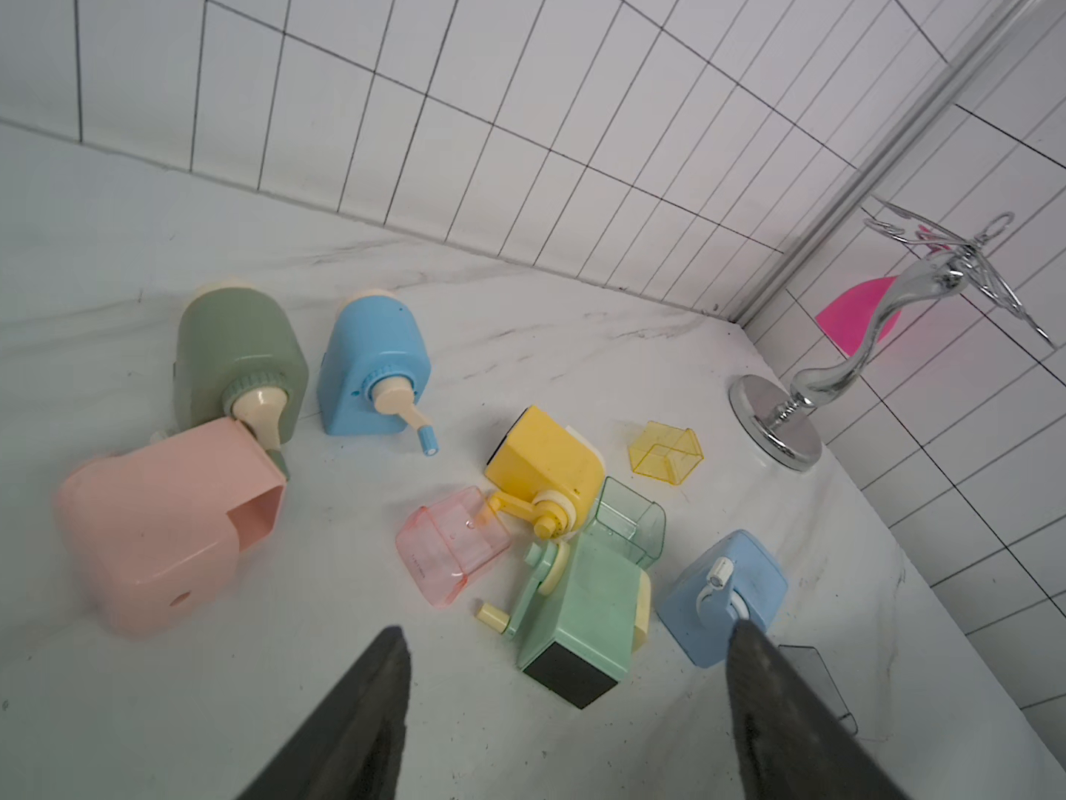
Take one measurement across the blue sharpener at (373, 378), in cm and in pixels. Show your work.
Physical span ≈ 9.5 cm
Edge pixels: (366, 296), (379, 434)
Apparent span = √((379 - 366)² + (434 - 296)²) = 139 px
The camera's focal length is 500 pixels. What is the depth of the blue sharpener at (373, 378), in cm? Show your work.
Depth = focal length · physical span / apparent span = 500 · 9.5 / 139 = 34.2 cm
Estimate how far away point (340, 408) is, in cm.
33.2
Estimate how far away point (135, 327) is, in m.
0.326
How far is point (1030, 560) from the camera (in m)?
0.594
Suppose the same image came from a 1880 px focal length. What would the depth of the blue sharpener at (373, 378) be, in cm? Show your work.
Depth = focal length · physical span / apparent span = 1880 · 9.5 / 139 = 128.5 cm
